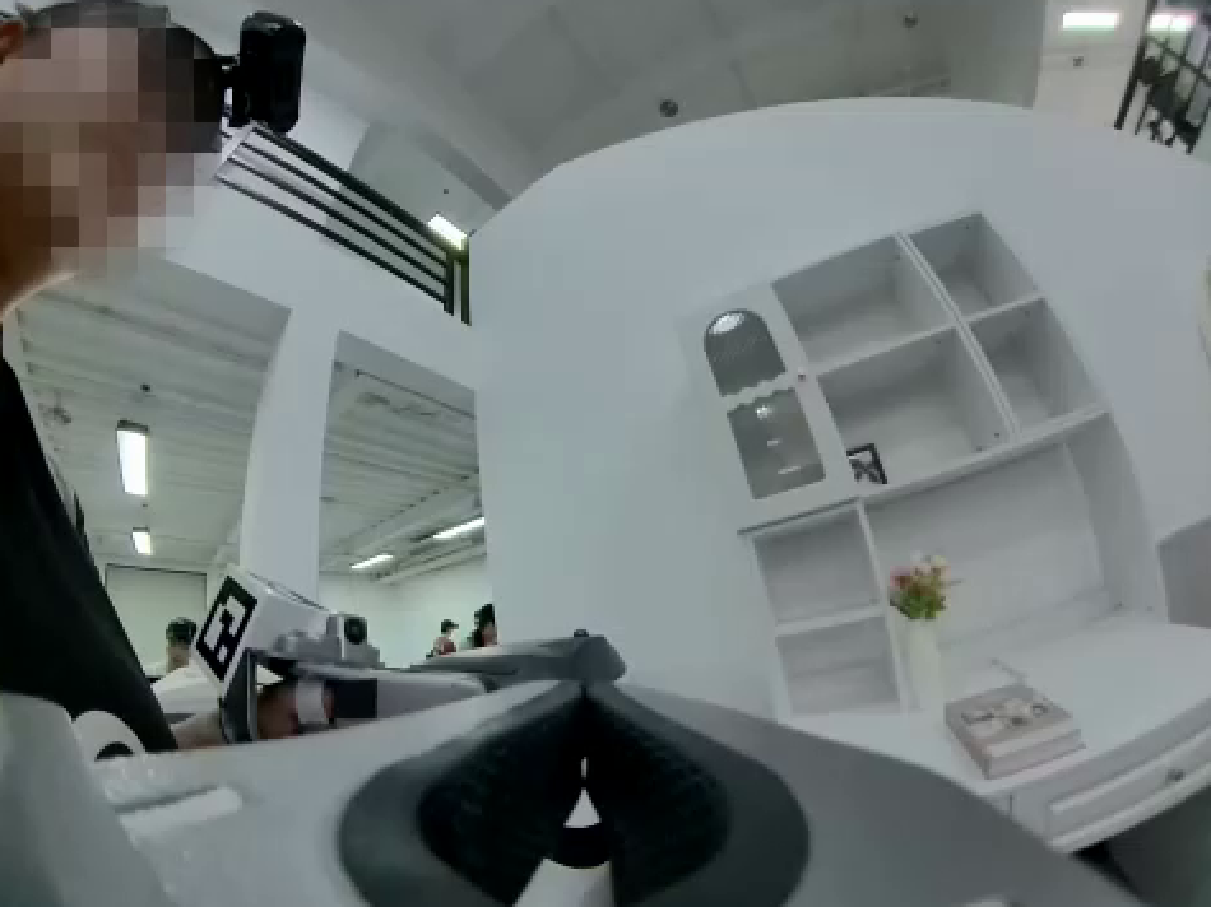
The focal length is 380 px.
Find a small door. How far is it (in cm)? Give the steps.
Location: (766, 416)
Opposite edges: (712, 422), (817, 388)
Size in the image = √((817 - 712)² + (422 - 388)²) = 110 px
Actual size ≈ 27.8 cm
Distance = focal length × actual size / size in the image = 380 × 27.8 / 110 = 96.0 cm
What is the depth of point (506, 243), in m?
2.12
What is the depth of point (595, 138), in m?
3.30
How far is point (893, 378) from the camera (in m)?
0.90
